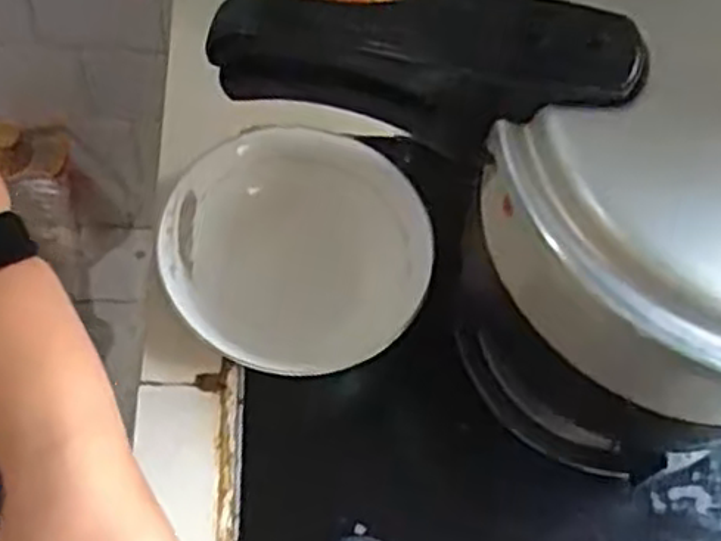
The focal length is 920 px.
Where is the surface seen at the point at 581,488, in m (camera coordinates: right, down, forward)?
(0.135, 0.134, 0.579)

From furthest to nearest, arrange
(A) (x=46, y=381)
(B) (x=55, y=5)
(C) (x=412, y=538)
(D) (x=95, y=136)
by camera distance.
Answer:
(D) (x=95, y=136) > (B) (x=55, y=5) > (C) (x=412, y=538) > (A) (x=46, y=381)

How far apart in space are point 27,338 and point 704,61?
316mm

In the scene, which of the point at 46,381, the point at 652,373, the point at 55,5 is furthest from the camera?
the point at 55,5

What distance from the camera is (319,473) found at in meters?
0.57

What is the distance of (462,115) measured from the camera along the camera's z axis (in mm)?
423

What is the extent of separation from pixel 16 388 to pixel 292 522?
0.27 metres

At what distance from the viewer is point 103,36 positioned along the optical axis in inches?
42.06

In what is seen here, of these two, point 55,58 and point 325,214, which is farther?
point 55,58

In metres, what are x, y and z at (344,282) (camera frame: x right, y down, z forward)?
(-0.011, 0.007, 0.585)

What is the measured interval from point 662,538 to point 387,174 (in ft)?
0.91

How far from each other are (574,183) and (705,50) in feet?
0.32

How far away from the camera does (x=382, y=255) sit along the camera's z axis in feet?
1.92

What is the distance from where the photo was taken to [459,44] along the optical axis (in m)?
0.40

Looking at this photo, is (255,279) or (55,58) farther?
(55,58)

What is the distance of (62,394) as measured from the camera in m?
0.32

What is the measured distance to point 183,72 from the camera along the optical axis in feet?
2.58

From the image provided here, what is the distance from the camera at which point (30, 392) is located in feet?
1.05

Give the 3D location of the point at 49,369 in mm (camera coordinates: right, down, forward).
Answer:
(-111, 35, 322)

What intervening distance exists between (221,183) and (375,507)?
226 mm

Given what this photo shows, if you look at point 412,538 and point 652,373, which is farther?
point 412,538

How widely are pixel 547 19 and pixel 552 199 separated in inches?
3.28

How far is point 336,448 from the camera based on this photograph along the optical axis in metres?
0.58
